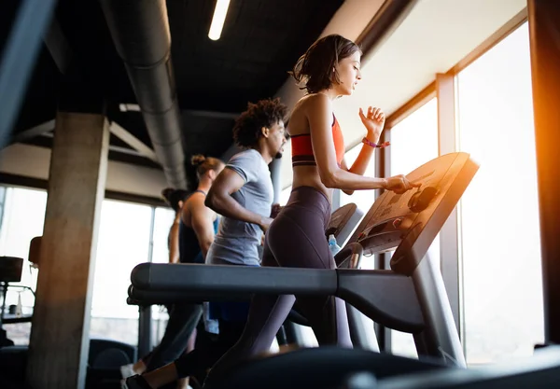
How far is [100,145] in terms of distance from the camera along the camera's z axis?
17.3 ft

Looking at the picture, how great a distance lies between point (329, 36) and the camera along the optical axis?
1788 mm

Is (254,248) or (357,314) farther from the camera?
(254,248)

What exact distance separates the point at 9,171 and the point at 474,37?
6817 mm

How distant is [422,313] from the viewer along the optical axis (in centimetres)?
129

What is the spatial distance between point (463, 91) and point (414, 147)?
0.66 meters

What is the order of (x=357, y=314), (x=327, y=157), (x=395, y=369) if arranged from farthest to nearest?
1. (x=357, y=314)
2. (x=327, y=157)
3. (x=395, y=369)

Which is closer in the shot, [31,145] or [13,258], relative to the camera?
[13,258]

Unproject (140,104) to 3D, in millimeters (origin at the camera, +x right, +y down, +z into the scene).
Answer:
(-1198, -777, 4844)

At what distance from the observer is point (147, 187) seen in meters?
8.95

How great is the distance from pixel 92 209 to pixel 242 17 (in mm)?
2144

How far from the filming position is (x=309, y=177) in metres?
1.67

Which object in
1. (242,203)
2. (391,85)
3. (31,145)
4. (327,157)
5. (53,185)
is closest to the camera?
(327,157)

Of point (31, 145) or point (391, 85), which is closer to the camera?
point (391, 85)

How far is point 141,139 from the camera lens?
7.68 meters

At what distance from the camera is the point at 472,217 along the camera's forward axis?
335cm

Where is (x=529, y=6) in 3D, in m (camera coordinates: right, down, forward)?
(0.80, -0.61, 1.81)

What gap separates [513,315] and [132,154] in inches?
266

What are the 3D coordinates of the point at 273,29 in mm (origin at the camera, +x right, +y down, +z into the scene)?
(-57, -1343, 4586)

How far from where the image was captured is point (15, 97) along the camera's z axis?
51cm

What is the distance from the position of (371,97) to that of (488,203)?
137 centimetres

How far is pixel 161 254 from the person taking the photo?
29.0 feet

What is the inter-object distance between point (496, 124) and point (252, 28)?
224 centimetres
